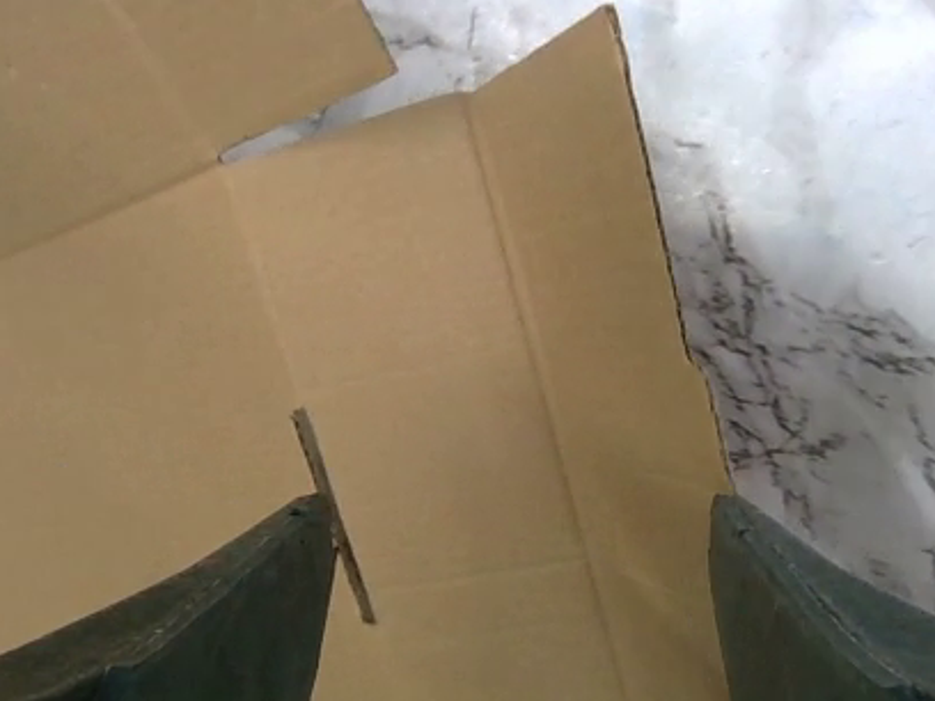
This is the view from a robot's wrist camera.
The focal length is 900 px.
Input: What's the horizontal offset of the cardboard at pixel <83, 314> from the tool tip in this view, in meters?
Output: 0.134 m to the left
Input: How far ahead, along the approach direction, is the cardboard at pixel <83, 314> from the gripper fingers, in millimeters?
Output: roughly 111 mm
